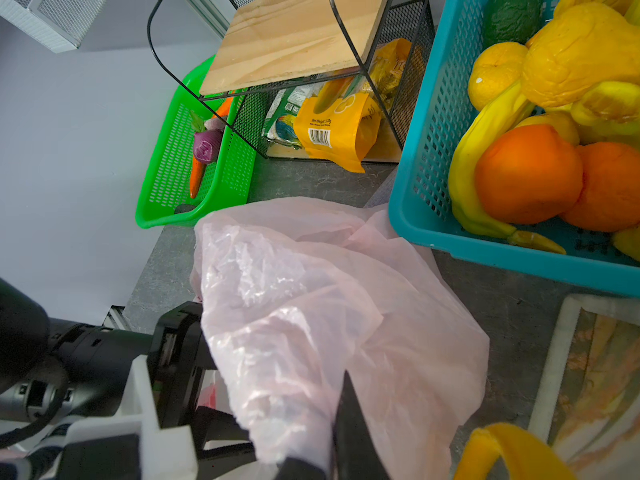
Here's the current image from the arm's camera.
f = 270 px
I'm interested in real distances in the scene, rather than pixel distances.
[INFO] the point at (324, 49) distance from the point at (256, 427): 30.0 cm
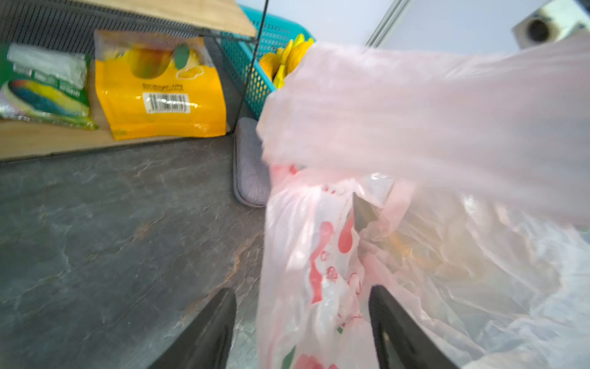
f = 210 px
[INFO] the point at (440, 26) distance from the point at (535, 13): 61.4 cm
